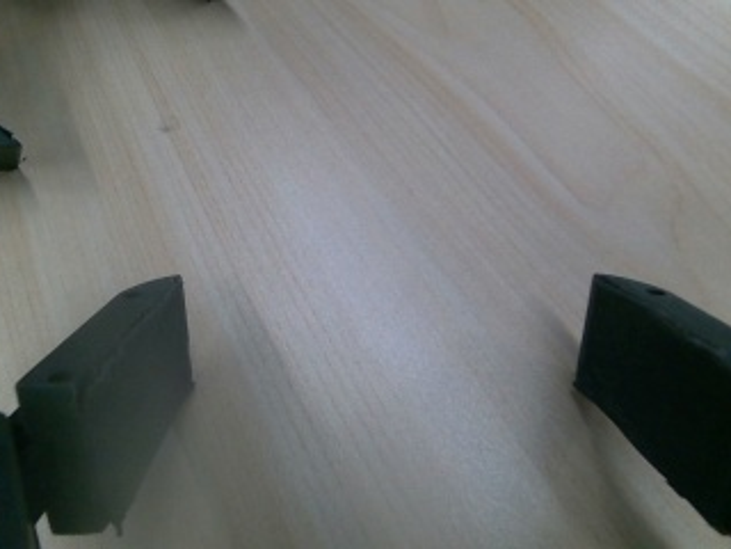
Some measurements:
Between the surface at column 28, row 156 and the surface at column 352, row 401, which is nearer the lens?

surface at column 352, row 401

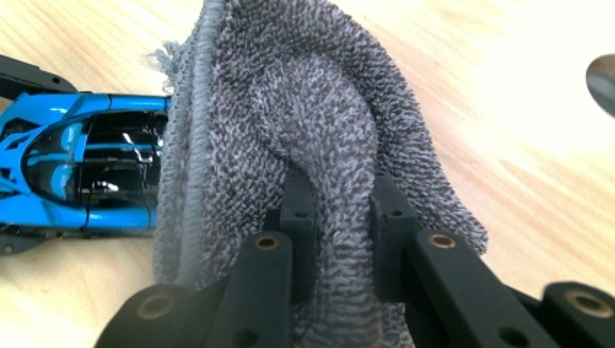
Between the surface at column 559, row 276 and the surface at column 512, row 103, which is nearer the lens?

surface at column 559, row 276

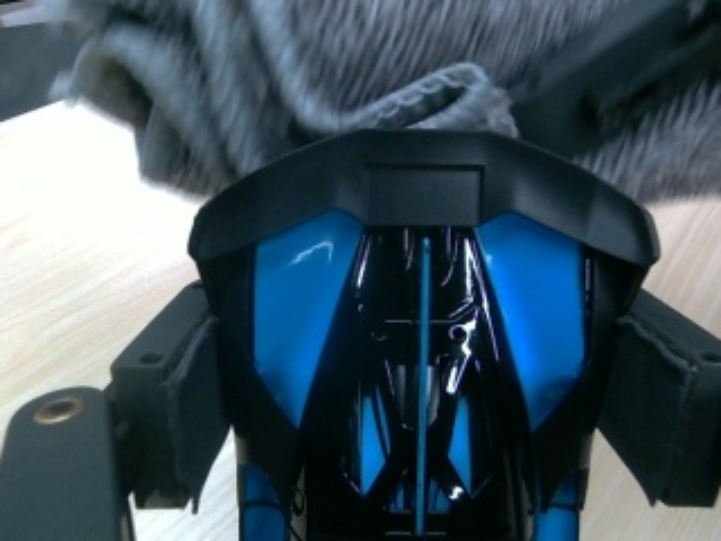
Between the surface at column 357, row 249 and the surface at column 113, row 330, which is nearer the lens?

surface at column 357, row 249

